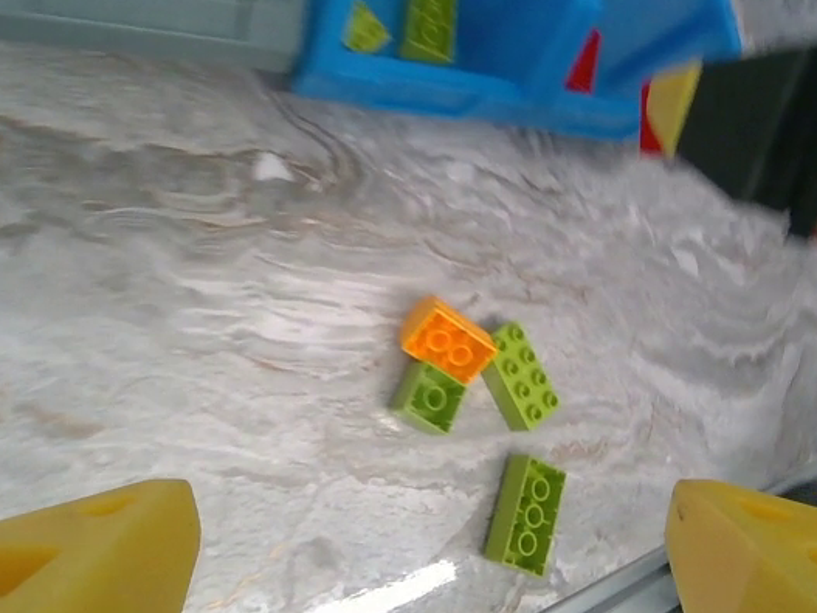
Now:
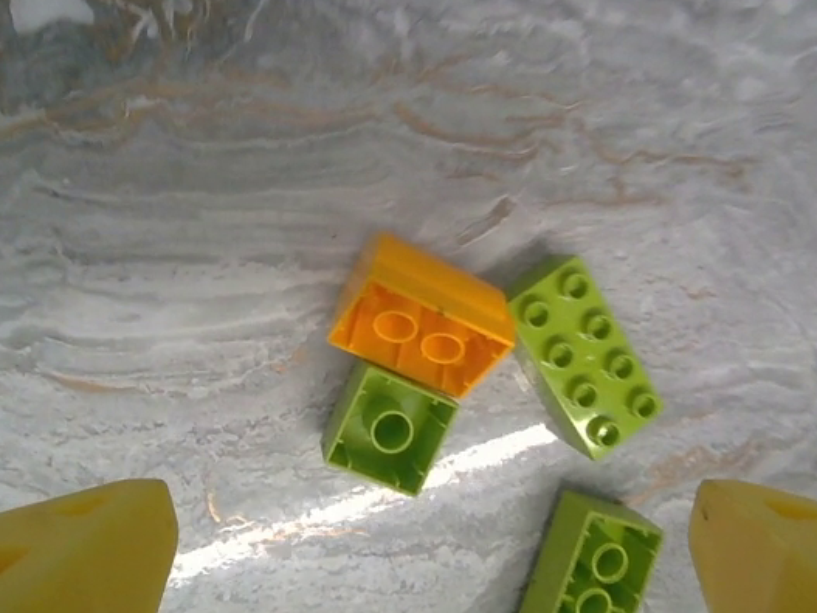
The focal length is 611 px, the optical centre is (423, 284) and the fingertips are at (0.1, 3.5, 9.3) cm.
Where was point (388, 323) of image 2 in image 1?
[435, 339]
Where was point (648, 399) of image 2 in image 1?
[554, 397]
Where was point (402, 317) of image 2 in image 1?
[444, 335]
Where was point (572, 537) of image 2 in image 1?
[521, 474]
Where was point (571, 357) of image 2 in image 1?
[517, 370]
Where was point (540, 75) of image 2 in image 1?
[490, 234]
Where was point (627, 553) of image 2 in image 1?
[548, 484]
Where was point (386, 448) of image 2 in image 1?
[432, 407]
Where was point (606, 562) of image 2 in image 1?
[539, 489]
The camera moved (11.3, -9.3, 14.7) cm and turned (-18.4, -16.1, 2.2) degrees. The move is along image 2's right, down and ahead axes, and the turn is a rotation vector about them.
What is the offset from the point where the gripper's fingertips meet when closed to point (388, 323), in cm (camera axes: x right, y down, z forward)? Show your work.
Match in image 1: (435, 339)
Lens distortion: small
Without the rotation = (435, 339) rotated by (18.4, 16.1, -2.2) degrees = (615, 133)
Parallax in x = 615 - 388 = 227 px
Pixels from centre = 615 - 423 = 192 px
Depth = (focal length * move right - pixels from centre * move ahead) / parallax = (611 * 11.3 - 192 * 14.7) / 227 = (6904.3 - 2822.4) / 227 = 4081.9 / 227 = 18.0 cm
Right of the camera = (x - centre x) * depth / focal length = (388 - 423) * 18.0 / 611 = -1.0 cm
Down from the camera = (y - centre y) * depth / focal length = (323 - 284) * 18.0 / 611 = 1.1 cm
Offset = (right, down, depth) - fingertips = (-1.0, 1.1, 18.0) - (0.1, 3.5, 9.3) = (-1.1, -2.4, 8.7) cm
Would closing now pinch that exact spot? no
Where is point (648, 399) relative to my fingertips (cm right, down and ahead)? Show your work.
Match in image 1: (554, 397)
Lens distortion: small
Without the rotation = (554, 397) rotated by (18.4, 16.1, -2.2) degrees = (751, 190)
Parallax in y = 190 - 399 = -209 px
Pixels from centre = 190 - 284 = -94 px
Depth = (focal length * move down - pixels from centre * move ahead) / parallax = (611 * (-9.3) - (-94) * 14.7) / (-209) = (-5682.3 - (-1381.8)) / (-209) = -4300.5 / (-209) = 20.6 cm
Right of the camera = (x - centre x) * depth / focal length = (648 - 423) * 20.6 / 611 = 7.6 cm
Down from the camera = (y - centre y) * depth / focal length = (399 - 284) * 20.6 / 611 = 3.9 cm
Offset = (right, down, depth) - fingertips = (7.6, 3.9, 20.6) - (0.1, 3.5, 9.3) = (7.5, 0.4, 11.3) cm
Would closing now pinch that exact spot? no
